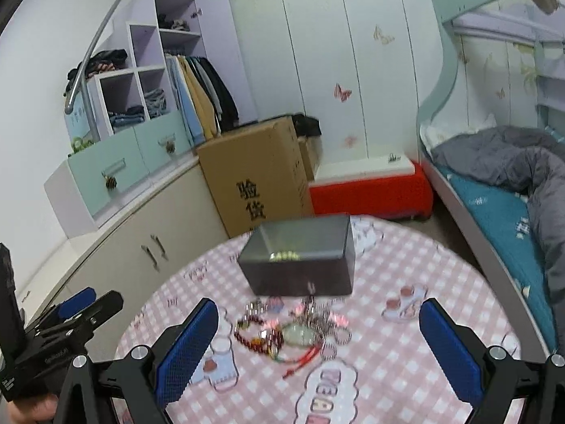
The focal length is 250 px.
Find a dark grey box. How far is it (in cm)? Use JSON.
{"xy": [302, 258], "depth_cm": 29.0}
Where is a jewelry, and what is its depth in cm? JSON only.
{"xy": [296, 331], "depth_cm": 28.0}
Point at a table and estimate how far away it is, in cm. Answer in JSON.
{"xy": [399, 412], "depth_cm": 17.5}
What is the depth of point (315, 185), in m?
1.522
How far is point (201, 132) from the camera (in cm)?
118.1
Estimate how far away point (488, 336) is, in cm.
21.1
